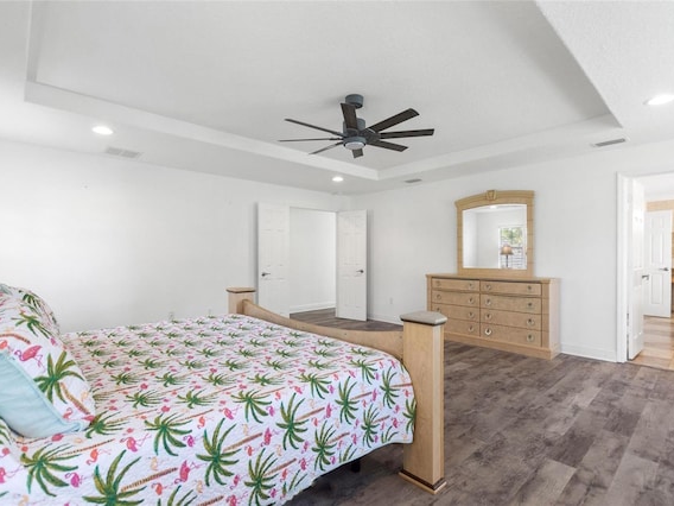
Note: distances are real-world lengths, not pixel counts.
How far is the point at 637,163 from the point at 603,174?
1.04 ft

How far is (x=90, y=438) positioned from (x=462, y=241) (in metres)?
5.03

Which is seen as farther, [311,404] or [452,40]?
[452,40]

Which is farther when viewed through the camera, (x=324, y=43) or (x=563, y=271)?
(x=563, y=271)

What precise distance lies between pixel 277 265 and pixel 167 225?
1799mm

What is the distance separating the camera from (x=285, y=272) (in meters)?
6.11

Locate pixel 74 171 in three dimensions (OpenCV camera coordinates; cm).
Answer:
(-306, -95, 418)

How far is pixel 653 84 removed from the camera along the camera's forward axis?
8.23 ft

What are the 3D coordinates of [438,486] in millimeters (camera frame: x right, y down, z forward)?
(536, 1233, 1901)

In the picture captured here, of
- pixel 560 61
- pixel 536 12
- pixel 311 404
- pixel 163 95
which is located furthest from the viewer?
pixel 163 95

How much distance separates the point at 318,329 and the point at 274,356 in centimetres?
63

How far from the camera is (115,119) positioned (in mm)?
3211

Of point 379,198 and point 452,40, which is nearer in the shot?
point 452,40

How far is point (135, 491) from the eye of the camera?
3.75 ft

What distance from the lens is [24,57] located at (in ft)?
7.50

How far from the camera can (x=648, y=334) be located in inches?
213

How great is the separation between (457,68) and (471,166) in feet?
7.83

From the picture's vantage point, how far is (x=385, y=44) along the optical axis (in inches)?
92.0

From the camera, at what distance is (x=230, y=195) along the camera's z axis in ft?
18.1

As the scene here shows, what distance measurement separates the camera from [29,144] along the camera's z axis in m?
3.90

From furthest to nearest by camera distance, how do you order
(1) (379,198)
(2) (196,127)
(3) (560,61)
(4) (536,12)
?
1. (1) (379,198)
2. (2) (196,127)
3. (3) (560,61)
4. (4) (536,12)

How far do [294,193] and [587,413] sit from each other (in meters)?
5.02

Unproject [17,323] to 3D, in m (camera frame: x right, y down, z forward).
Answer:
(-1.16, 0.26, 1.30)
